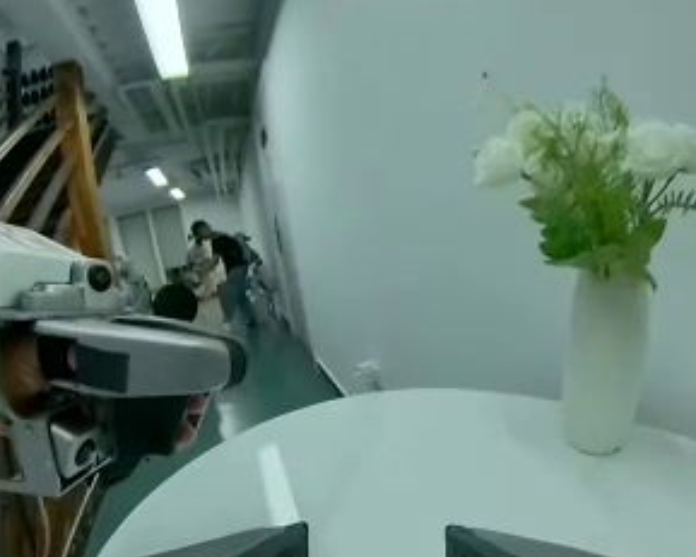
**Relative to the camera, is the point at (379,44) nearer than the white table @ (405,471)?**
No

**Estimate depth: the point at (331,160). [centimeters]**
140.2 cm

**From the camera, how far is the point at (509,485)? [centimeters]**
26.5 cm

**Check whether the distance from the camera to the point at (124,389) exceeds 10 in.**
No

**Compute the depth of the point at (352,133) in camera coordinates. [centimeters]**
114.7 cm

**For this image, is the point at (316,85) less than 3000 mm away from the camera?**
Yes

